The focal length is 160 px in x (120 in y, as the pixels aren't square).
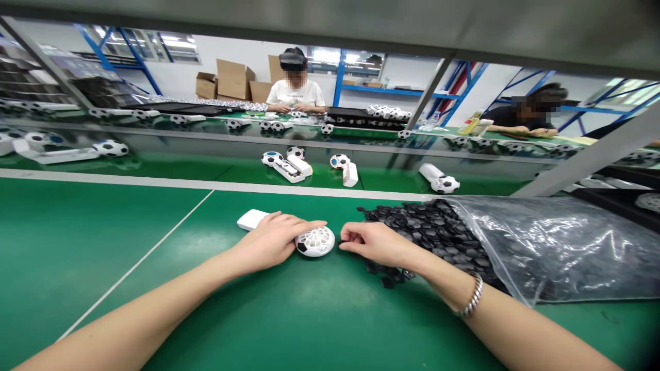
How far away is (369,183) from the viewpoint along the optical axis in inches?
53.99

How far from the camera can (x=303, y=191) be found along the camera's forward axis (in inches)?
15.55

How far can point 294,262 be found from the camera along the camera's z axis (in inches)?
10.36

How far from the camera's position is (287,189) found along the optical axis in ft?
1.325

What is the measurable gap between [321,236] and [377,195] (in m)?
0.216

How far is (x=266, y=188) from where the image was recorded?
0.402 meters

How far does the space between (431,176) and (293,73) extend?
47.22 inches

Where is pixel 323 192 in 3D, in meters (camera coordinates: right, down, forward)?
(-0.004, 0.023, 0.398)

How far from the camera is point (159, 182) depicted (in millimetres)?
401

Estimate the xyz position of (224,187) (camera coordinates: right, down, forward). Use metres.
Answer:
(-0.250, 0.005, 0.400)

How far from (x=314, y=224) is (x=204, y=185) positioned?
0.328m

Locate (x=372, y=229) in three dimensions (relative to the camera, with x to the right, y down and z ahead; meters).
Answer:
(0.067, 0.082, 0.229)

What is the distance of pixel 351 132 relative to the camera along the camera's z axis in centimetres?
115.2

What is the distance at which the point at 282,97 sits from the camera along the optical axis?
126.7 cm

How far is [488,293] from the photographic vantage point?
0.592 feet

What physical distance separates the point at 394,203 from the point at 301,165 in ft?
0.934

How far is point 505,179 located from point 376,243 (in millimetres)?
721
